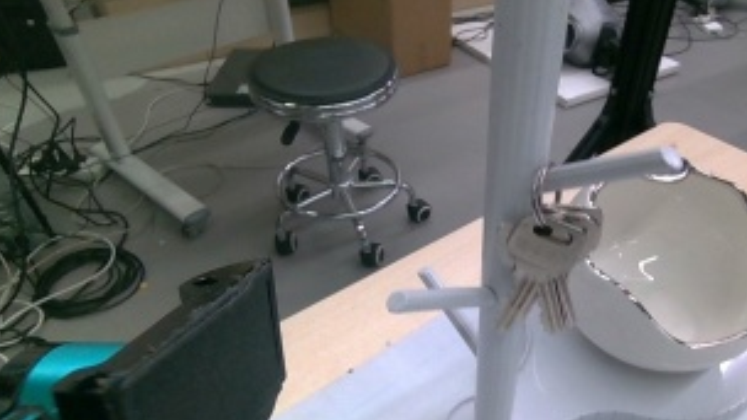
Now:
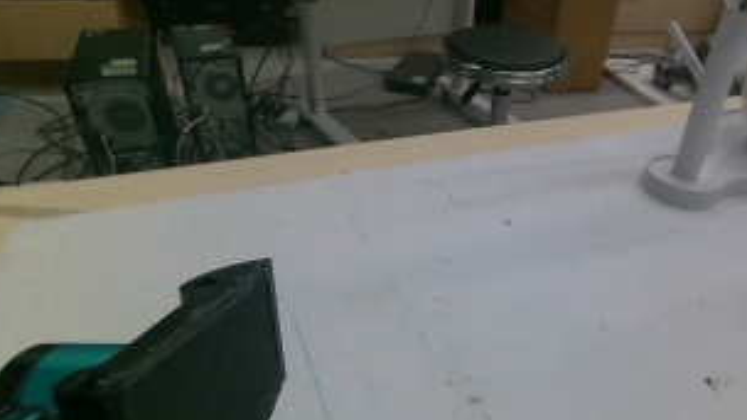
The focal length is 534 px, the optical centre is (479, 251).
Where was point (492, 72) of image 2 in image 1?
[312, 108]
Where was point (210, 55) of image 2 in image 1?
out of view
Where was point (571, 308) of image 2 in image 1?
out of view
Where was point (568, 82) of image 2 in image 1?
[416, 61]
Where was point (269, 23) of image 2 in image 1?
[42, 41]
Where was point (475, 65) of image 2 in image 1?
[289, 103]
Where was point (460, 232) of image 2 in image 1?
out of view
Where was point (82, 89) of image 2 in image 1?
out of view
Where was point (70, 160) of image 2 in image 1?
out of view
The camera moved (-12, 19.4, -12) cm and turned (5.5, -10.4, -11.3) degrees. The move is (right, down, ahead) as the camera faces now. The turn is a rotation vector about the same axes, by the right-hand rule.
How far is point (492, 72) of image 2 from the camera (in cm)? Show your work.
Match in image 1: (312, 108)
Lens distortion: small
Corrected for the turn = (312, 108) rotated by (-5.5, 10.4, 11.3) degrees = (440, 147)
Parallax in y = 147 - 72 = 75 px
Pixels from centre = 147 - 251 = -104 px
Depth = (focal length · move down - pixels from centre · move ahead) / parallax = (534 · 19.4 - (-104) · (-12)) / 75 = (10359.6 - 1248) / 75 = 9111.6 / 75 = 121.5 cm
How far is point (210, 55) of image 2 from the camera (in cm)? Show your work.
Match in image 1: out of view, so can't triangulate
Depth ≈ 140.6 cm
